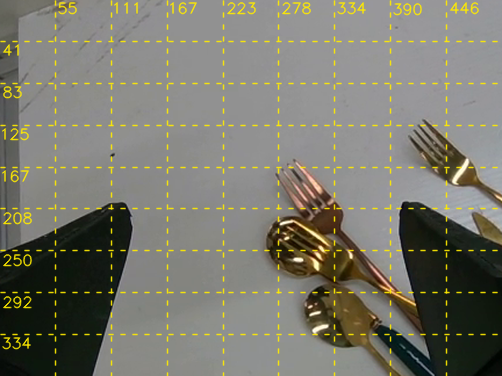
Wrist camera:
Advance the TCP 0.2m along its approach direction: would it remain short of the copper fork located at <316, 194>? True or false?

false

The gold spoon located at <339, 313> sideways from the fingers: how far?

Roughly 0.048m to the right for the gold spoon located at <339, 313>.

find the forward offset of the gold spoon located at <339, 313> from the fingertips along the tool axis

Around 0.035m to go.

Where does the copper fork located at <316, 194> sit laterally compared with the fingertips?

That's 0.035m to the right.

